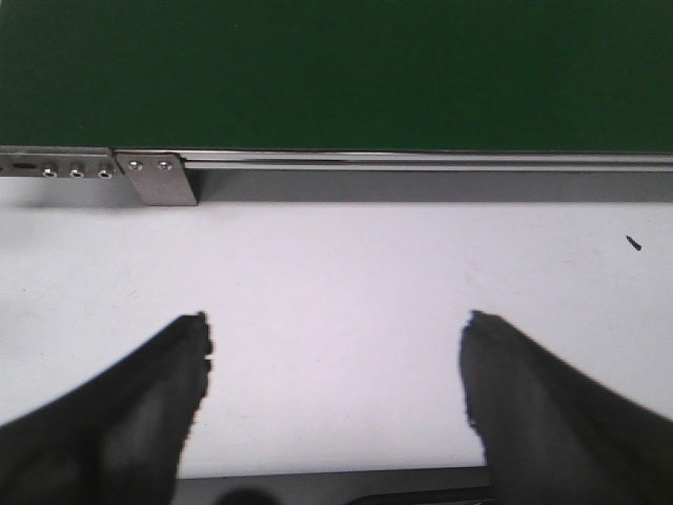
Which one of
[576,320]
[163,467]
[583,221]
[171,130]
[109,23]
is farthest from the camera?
[583,221]

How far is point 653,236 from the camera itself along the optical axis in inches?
14.42

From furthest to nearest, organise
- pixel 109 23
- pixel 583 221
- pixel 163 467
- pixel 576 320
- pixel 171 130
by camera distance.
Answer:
pixel 583 221 > pixel 576 320 > pixel 109 23 > pixel 171 130 > pixel 163 467

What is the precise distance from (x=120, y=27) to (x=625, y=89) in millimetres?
308

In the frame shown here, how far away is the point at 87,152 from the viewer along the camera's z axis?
0.277 meters

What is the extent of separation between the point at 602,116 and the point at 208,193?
0.829 feet

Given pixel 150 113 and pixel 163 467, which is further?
pixel 150 113

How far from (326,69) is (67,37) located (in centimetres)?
15.1

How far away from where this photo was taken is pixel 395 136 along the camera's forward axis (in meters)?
0.297

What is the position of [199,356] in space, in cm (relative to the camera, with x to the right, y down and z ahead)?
(-2.8, 2.6, 10.6)

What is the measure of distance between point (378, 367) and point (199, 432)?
0.110m

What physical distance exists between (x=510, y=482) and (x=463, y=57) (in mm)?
277

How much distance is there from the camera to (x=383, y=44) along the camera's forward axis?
31.8 cm

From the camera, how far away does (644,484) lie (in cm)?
6.2

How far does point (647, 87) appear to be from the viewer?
324mm

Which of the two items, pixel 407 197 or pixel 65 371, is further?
pixel 407 197

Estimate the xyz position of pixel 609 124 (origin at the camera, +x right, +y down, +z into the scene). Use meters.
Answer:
(0.163, -0.063, 0.312)

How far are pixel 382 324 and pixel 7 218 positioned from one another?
9.72 inches

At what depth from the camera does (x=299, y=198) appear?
1.159 feet

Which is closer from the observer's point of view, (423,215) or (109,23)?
(109,23)

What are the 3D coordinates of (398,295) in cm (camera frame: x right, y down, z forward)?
(3.9, 4.3, 33.5)

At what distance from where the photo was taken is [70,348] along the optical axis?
0.306 metres

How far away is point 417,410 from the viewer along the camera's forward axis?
0.311 meters
